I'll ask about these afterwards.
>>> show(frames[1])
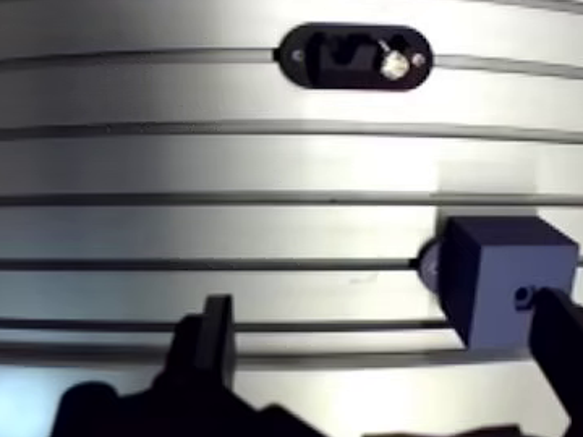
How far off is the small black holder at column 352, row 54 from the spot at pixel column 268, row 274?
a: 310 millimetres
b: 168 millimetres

b

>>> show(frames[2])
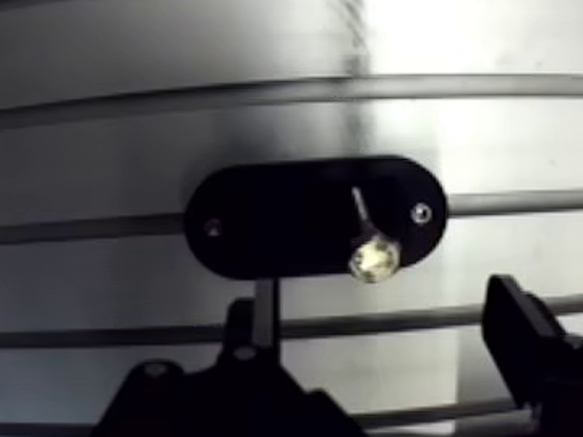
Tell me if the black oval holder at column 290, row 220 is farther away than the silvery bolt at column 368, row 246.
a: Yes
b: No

a

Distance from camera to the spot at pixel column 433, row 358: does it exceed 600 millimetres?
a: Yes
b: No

b

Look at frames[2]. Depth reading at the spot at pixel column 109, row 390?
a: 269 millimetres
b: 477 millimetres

a

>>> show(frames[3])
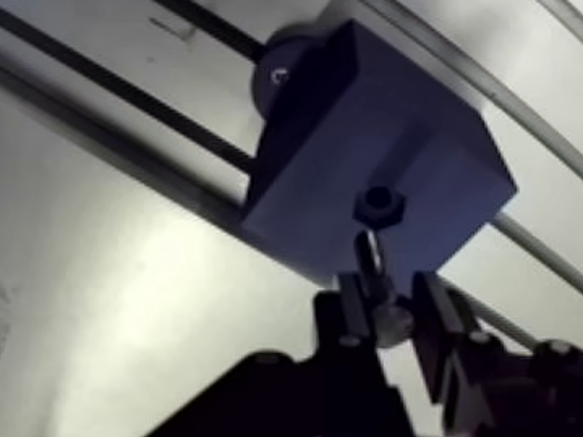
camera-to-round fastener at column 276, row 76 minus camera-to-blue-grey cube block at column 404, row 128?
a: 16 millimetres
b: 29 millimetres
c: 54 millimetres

c

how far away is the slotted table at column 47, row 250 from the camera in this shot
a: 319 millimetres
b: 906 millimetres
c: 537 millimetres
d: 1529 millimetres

a

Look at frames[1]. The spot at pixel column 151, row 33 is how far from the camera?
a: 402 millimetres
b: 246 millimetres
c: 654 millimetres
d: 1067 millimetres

a

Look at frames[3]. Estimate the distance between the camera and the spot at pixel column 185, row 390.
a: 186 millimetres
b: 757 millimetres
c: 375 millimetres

c

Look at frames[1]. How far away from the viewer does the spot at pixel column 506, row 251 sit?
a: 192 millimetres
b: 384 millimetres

b

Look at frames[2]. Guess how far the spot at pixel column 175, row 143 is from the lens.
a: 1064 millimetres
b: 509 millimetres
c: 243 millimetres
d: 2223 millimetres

c

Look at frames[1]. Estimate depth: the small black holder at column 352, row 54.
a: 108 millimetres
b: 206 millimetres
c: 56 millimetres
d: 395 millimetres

d

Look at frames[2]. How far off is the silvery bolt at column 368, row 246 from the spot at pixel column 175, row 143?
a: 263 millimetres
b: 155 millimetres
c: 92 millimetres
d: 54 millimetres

c

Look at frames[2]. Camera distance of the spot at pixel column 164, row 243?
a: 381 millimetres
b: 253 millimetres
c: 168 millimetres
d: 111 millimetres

b

